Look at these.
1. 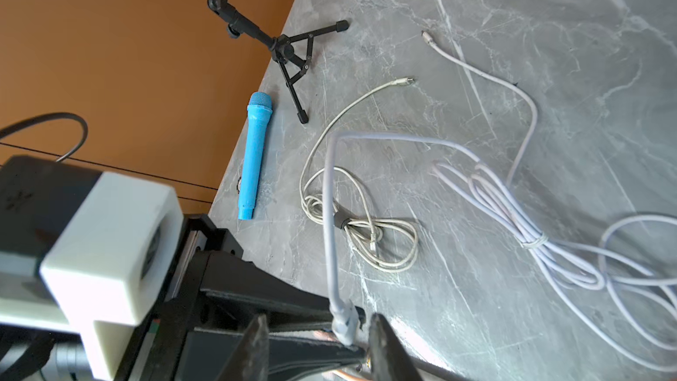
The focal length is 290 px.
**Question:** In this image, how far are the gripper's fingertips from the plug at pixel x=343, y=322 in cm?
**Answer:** 4.7 centimeters

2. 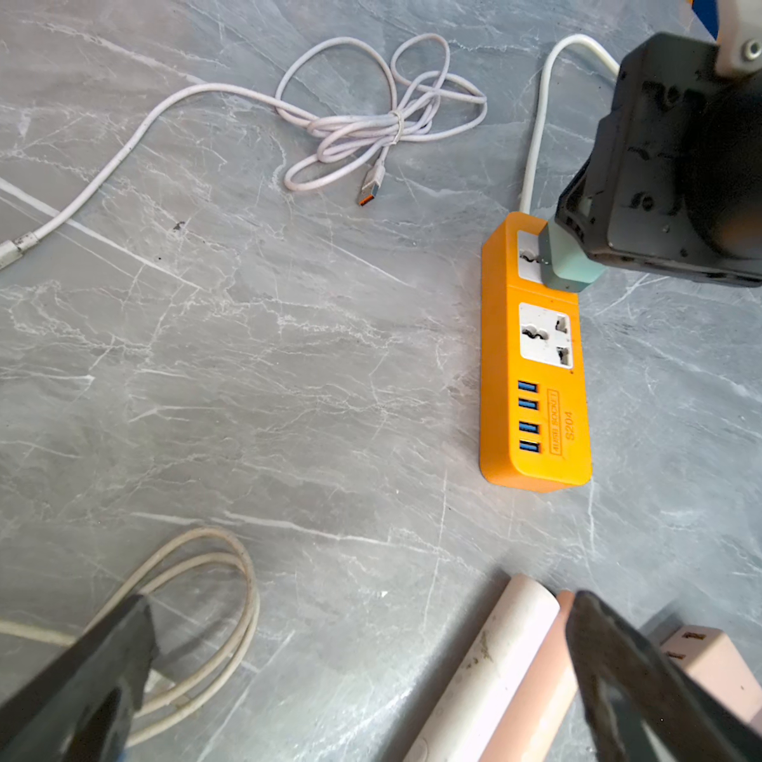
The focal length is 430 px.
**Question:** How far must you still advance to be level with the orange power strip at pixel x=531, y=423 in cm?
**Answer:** 12.8 centimeters

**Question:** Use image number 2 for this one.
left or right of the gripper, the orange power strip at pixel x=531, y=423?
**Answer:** right

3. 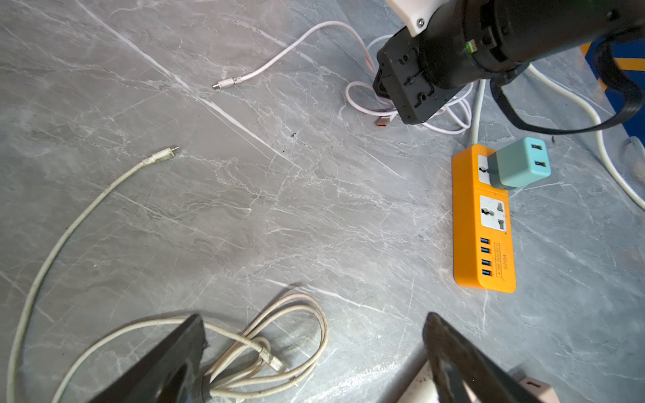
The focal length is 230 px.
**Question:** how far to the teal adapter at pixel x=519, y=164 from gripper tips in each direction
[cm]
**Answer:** right 21.3 centimeters, up 1.1 centimeters, forward 16.2 centimeters

